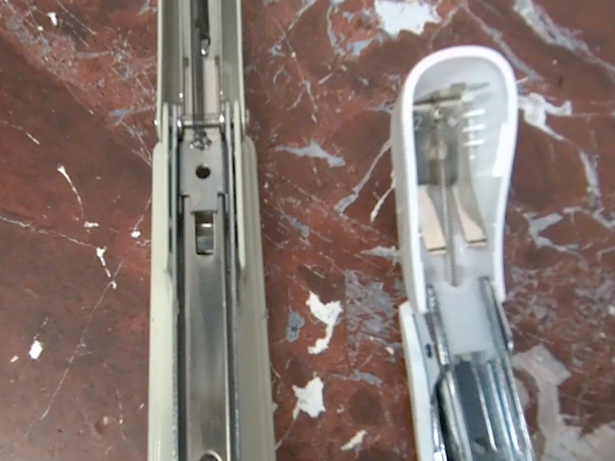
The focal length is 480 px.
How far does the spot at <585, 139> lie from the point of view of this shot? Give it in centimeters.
17.8
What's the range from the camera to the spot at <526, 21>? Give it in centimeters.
19.0
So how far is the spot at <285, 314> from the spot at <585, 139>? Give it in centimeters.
10.9
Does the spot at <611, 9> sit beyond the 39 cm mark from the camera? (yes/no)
no
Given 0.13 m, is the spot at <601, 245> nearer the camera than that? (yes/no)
no
